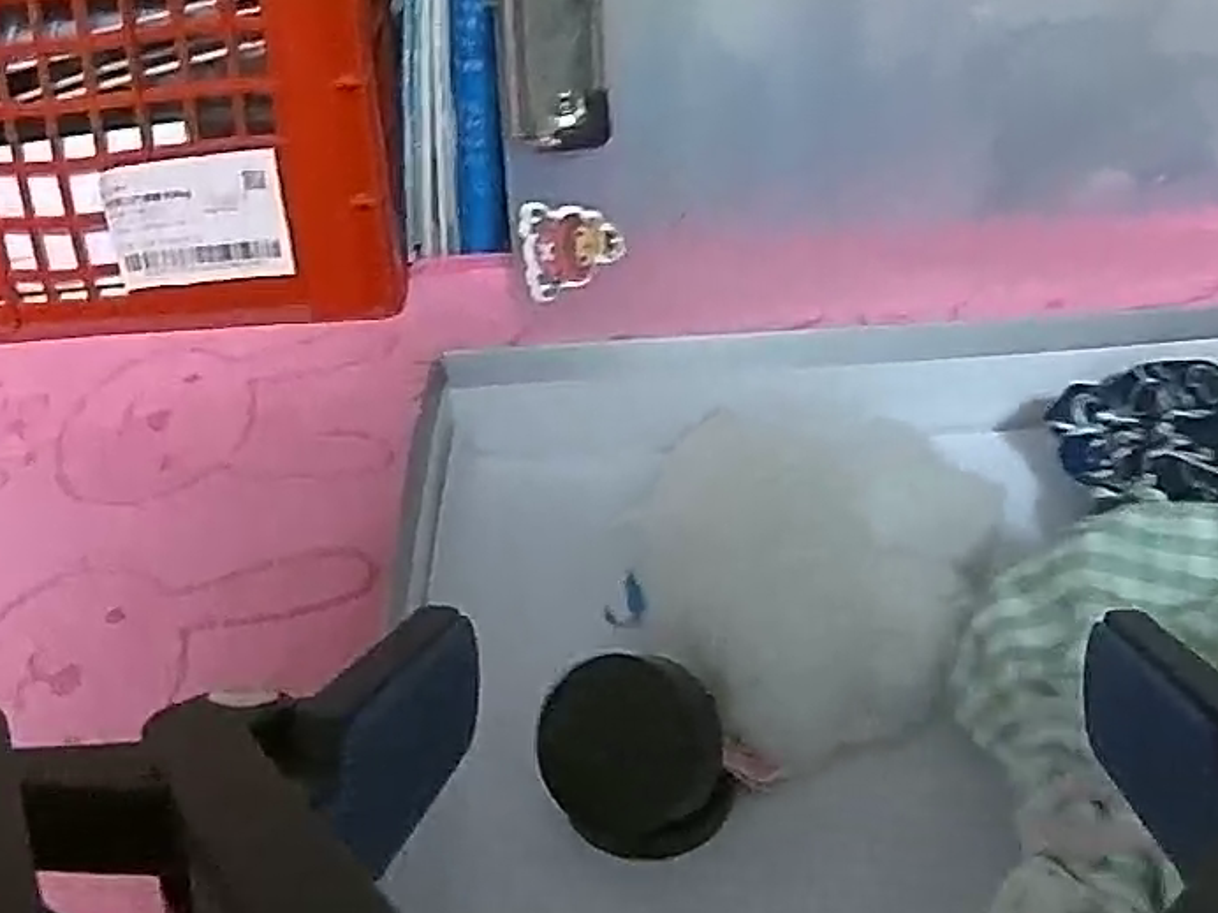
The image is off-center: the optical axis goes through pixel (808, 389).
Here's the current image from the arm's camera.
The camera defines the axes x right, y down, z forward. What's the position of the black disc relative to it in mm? -27, 78, 224
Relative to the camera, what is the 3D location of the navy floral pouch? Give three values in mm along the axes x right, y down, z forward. 91, 29, 298
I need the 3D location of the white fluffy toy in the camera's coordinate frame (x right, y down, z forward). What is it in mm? 4, 52, 242
